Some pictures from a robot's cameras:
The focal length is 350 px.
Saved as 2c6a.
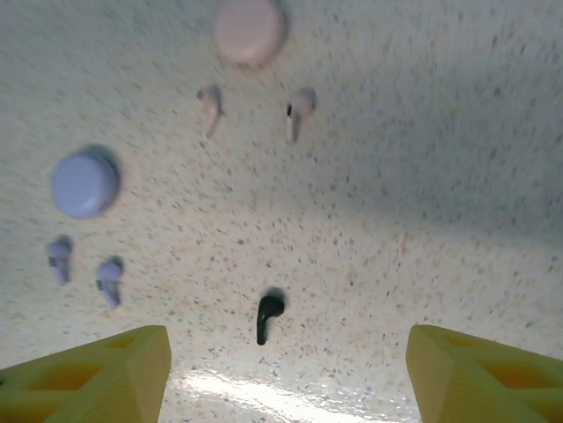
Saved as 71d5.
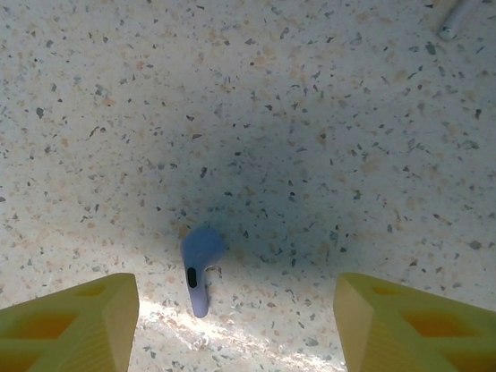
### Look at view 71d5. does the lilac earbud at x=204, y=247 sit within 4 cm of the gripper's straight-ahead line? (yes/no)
yes

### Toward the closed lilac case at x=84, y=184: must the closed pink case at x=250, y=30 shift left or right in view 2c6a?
left

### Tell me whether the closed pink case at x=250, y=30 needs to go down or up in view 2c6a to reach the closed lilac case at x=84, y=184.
down

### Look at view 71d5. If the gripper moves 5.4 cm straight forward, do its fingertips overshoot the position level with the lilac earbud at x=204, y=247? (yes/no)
yes

